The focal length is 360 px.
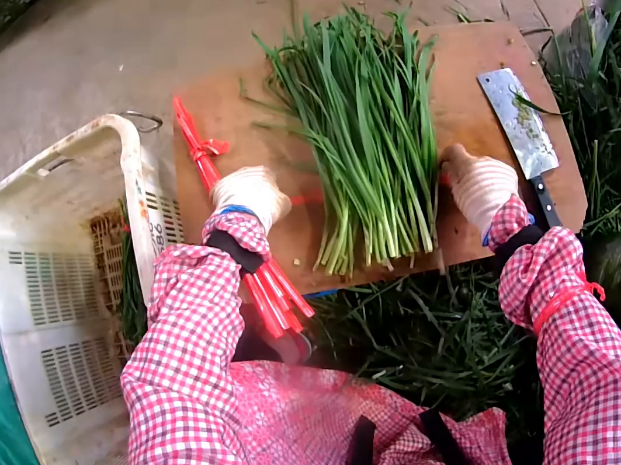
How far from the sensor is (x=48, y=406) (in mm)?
561

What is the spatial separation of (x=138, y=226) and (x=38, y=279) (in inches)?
17.59

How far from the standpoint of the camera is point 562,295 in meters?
0.277

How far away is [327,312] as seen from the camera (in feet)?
2.428

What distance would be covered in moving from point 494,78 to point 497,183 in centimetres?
21.1

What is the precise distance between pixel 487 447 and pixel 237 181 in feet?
1.692

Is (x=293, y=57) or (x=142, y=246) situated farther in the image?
(x=293, y=57)

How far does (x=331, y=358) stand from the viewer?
2.363ft

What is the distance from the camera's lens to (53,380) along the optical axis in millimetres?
601

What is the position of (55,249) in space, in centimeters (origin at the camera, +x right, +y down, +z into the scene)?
(-62.1, 4.1, 71.4)

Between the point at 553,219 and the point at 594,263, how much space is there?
23.9 cm

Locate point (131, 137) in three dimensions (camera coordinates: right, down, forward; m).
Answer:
(-0.273, -0.145, 0.487)

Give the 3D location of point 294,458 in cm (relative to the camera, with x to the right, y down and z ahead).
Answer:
(-2.1, 27.4, 37.3)

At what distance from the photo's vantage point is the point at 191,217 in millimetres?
498

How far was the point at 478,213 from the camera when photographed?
384mm

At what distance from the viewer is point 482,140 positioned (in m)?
0.466

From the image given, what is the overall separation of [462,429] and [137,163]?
0.657 meters

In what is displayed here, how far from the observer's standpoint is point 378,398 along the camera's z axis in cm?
59.9

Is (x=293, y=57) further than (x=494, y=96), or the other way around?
(x=293, y=57)

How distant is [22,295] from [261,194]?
2.077ft
